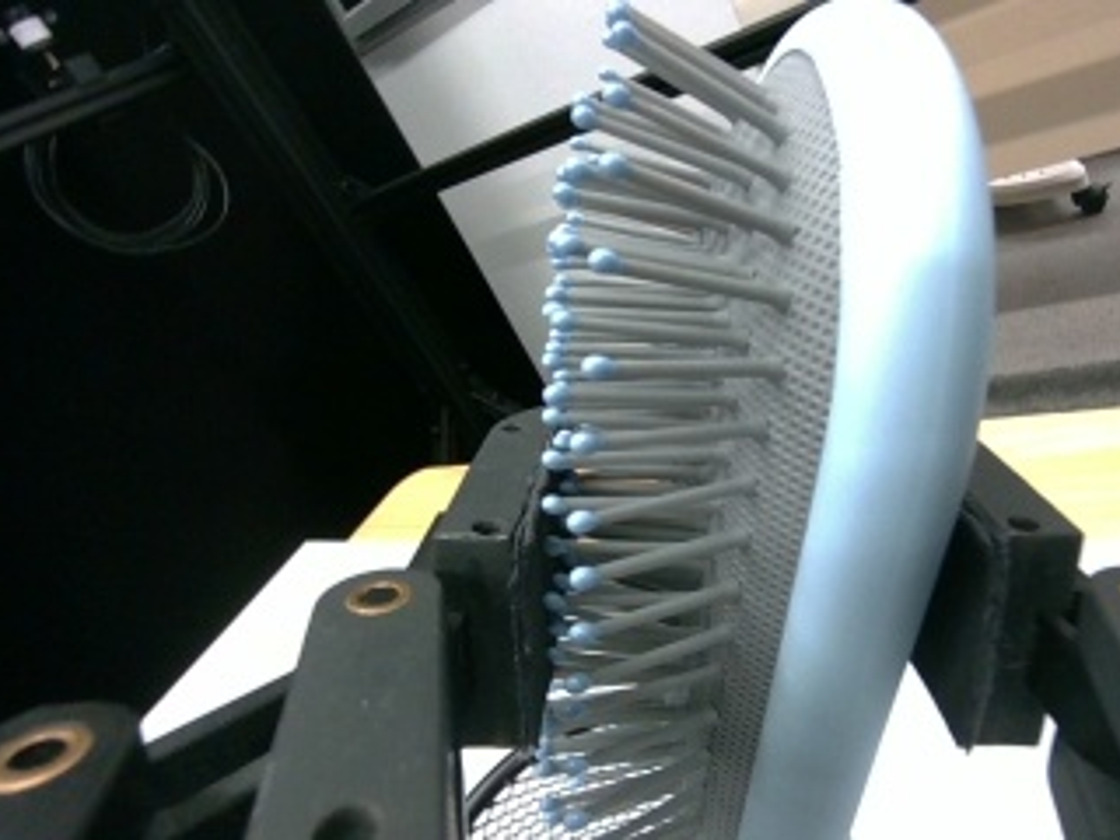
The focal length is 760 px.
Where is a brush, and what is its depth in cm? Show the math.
Location: (771, 243)
Edges: (549, 409), (975, 431)
Size in the image = √((975 − 549)² + (431 − 409)²) = 427 px
Actual size ≈ 4.3 cm
Depth = focal length × actual size ÷ size in the image = 760 × 4.3 ÷ 427 = 7.7 cm
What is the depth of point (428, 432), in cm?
158.6
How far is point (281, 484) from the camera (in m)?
1.358
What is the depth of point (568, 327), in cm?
8.3
